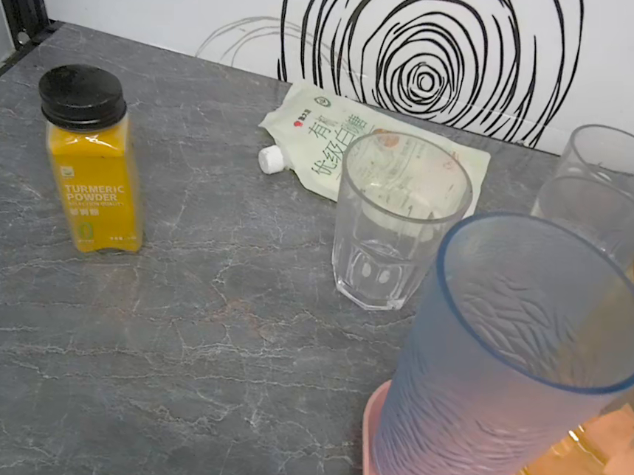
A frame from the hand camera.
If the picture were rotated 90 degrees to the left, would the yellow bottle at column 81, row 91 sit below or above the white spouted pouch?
below
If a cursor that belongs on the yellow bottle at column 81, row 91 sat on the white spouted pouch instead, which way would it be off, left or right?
right
